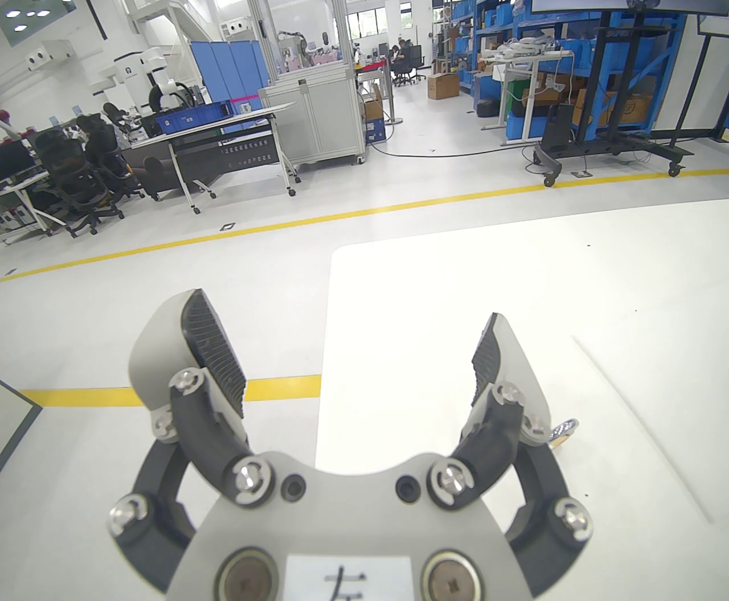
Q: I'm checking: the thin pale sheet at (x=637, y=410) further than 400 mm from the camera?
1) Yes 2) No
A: 2
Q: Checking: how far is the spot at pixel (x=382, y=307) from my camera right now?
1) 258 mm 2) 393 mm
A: 2
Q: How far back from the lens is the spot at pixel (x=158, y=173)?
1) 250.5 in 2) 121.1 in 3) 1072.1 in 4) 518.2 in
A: 2
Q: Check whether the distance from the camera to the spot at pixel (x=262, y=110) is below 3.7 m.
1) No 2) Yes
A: 2
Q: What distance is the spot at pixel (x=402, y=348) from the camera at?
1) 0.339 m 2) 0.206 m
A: 1
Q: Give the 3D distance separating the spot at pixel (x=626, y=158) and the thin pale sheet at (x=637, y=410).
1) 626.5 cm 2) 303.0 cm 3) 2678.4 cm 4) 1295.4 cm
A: 2
